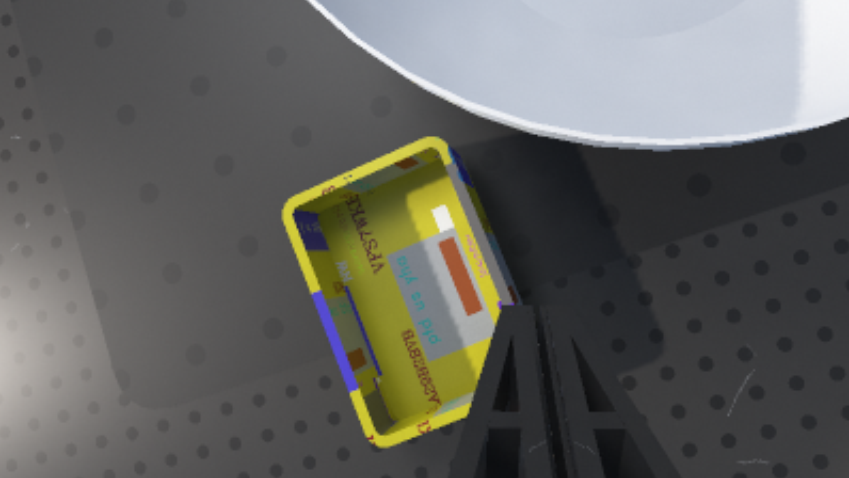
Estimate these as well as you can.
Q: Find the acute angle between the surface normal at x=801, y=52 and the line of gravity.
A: 52°.
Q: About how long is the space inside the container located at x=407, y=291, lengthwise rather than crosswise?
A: 0.076 m.
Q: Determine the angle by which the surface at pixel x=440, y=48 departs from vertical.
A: 32°.
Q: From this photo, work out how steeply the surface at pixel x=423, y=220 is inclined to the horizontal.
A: 0°.
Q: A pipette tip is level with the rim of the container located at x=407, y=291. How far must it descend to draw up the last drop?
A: 0.020 m.
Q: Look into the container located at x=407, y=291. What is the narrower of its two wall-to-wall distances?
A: 0.051 m.
